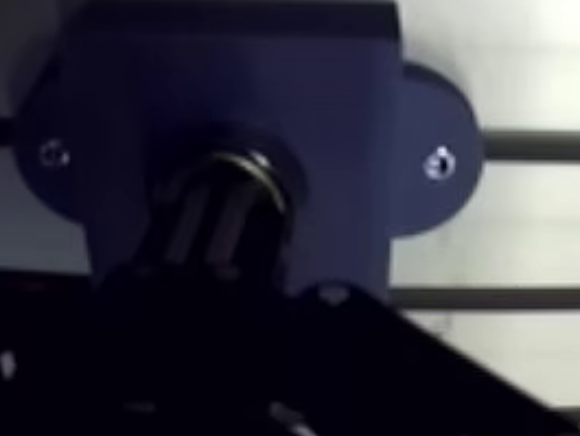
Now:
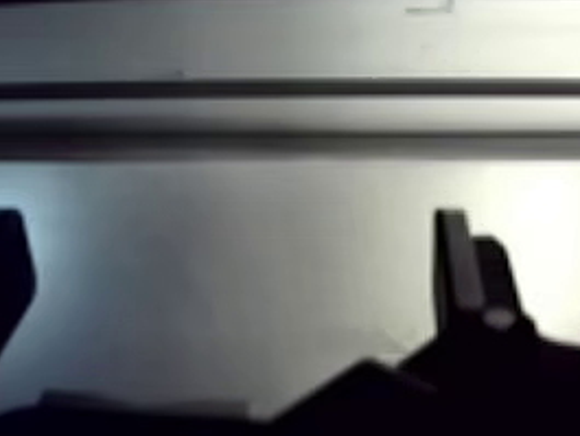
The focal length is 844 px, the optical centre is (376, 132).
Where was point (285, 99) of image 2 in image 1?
hidden
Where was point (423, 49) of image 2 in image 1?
hidden
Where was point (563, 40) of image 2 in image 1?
out of view
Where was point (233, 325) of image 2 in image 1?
out of view
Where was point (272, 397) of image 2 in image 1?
out of view
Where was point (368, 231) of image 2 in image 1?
out of view
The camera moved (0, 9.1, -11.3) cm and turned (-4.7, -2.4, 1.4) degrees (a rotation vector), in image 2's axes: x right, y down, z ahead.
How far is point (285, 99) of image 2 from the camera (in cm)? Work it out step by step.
In image 1: hidden, so can't triangulate
Depth by eye: about 38.2 cm
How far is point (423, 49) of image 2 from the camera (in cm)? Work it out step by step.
In image 1: hidden, so can't triangulate
Depth by eye: about 36.7 cm
